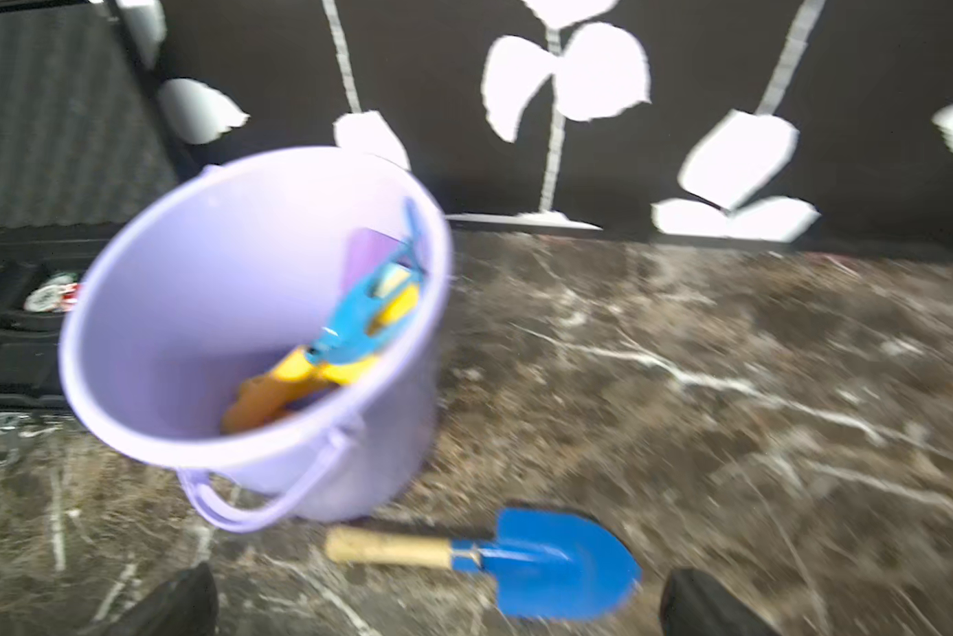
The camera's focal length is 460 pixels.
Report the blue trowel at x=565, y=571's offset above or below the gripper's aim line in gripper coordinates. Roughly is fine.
Down: 0.19 metres.

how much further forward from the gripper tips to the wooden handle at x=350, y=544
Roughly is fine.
About 0.16 metres.

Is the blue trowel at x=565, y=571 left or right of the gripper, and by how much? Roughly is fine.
Right: 0.09 metres.

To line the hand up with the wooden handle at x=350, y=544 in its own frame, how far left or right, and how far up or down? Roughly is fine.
Left: 0.06 metres, down: 0.18 metres.

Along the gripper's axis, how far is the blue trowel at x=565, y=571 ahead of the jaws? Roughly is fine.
About 0.14 metres.

